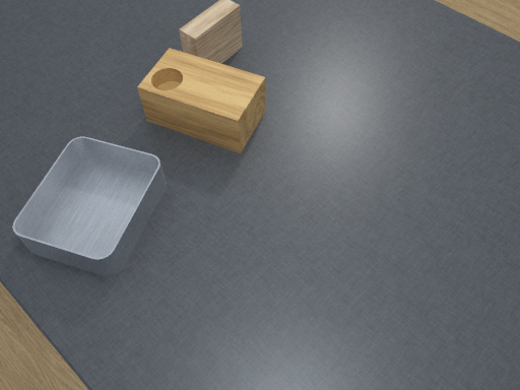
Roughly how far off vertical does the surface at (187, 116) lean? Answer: 0 deg
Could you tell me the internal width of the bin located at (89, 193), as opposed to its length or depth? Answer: 3.4 in
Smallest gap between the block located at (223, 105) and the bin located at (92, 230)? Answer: 2.1 in
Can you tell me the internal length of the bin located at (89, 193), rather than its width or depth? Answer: 4.1 in
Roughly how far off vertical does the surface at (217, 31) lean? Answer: 0 deg
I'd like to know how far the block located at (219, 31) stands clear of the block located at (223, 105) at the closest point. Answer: 0.5 in
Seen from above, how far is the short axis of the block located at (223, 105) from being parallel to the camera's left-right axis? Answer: 64 deg
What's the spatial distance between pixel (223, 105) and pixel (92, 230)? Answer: 6.3 in
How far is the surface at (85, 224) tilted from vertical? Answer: 90 deg
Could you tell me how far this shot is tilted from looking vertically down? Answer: 34 deg
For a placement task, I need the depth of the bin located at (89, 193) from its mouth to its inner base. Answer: 1.2 in
